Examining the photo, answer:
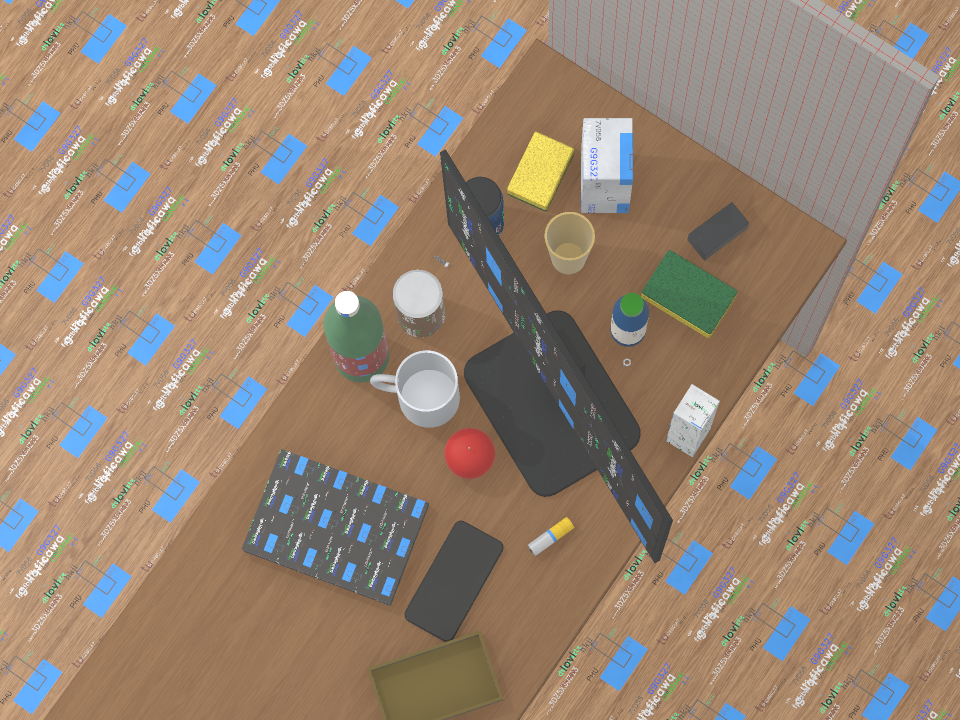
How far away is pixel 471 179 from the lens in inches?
139.24

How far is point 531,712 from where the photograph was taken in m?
4.39

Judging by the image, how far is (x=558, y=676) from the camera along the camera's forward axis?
439.8cm

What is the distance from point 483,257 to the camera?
340.3cm

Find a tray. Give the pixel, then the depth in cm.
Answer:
(437,681), 352.3 cm

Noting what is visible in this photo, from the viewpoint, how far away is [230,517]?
140.93 inches

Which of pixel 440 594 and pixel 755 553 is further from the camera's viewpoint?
pixel 755 553

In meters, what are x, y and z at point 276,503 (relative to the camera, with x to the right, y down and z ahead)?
(-0.273, 0.192, 3.561)

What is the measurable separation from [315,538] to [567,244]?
53.2 cm

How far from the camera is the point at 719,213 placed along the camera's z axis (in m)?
3.63

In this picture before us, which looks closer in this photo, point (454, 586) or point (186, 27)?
point (454, 586)

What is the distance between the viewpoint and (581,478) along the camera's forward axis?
3574 mm

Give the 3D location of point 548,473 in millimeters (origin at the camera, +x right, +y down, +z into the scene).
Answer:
(92, 153, 3574)

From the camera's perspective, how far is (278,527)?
11.661 ft

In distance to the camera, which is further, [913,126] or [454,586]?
[454,586]

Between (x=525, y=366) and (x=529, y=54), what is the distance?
0.45 metres

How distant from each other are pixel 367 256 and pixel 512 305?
3.930 ft

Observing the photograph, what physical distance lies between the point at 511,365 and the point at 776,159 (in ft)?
1.56
